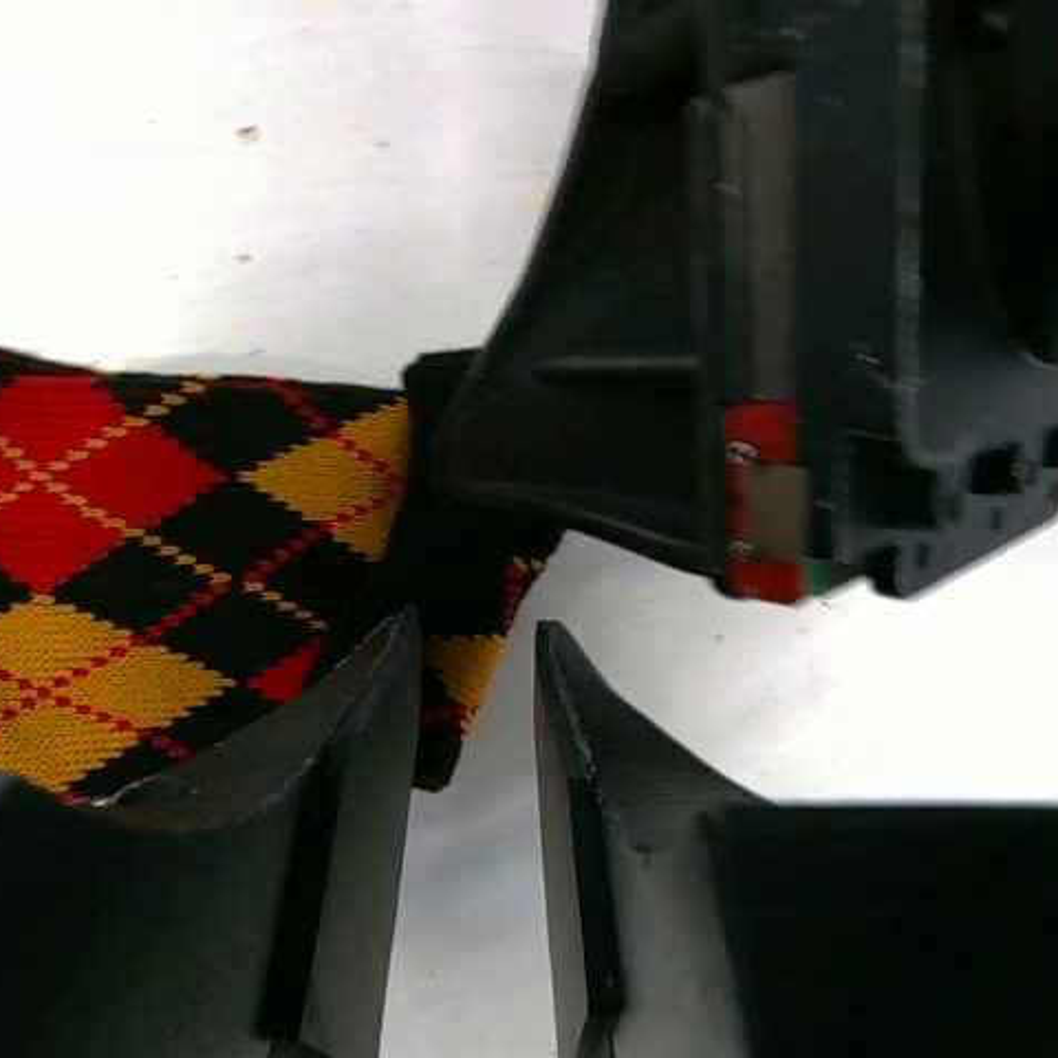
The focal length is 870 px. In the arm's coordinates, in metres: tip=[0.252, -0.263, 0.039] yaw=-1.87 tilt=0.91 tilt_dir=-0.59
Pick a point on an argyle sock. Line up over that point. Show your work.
Argyle sock: at (80, 571)
Spot straight below the gripper: (451, 625)
Gap right in the picture: about -0.065 m
Gap up in the picture: about 0.010 m
Picture right, in the arm's axes = (cos(yaw), sin(yaw)) = (cos(-1.87), sin(-1.87)) = (-0.295, -0.956)
Picture up, in the arm's axes = (-sin(yaw), cos(yaw)) = (0.956, -0.295)
Move = gap right * picture right + gap up * picture up = -0.065 * (-0.295, -0.956) + 0.010 * (0.956, -0.295) = (0.029, 0.059) m
New position = tip + move = (0.252, -0.263) + (0.029, 0.059) = (0.281, -0.204) m
Length of the move = sqrt(0.029^2 + 0.059^2) = 0.066 m
Lined up already (within 0.02 m)? 0.066 >= 0.02, so no
